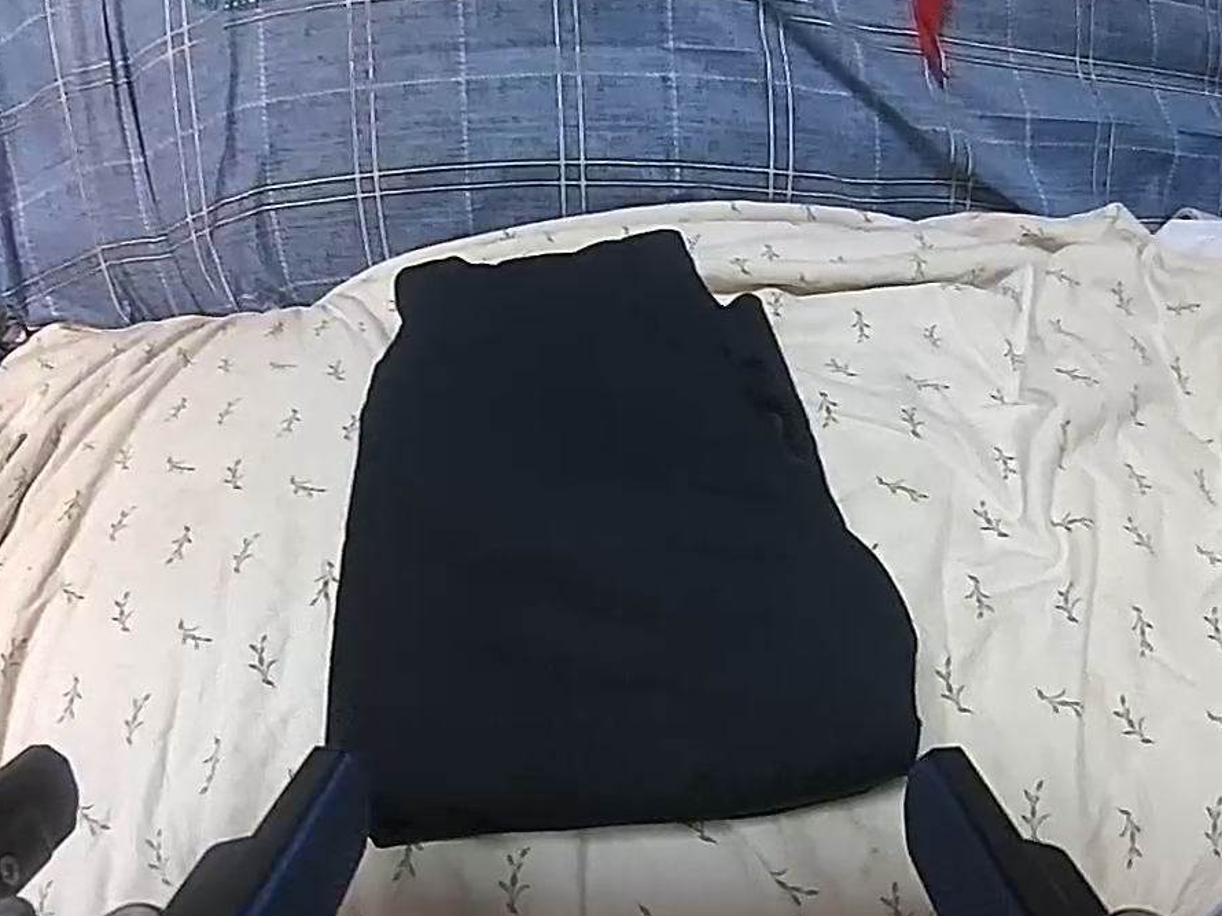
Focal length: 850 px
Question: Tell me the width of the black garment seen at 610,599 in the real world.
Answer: Side to side, the width of the black garment seen at 610,599 is about 20.5 cm.

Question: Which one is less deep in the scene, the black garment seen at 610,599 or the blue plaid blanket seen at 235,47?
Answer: Looking at the black garment seen at 610,599 and the blue plaid blanket, what sits nearer the lens is the black garment.

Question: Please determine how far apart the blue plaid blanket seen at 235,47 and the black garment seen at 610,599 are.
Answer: The blue plaid blanket seen at 235,47 and the black garment seen at 610,599 are 53.9 cm apart.

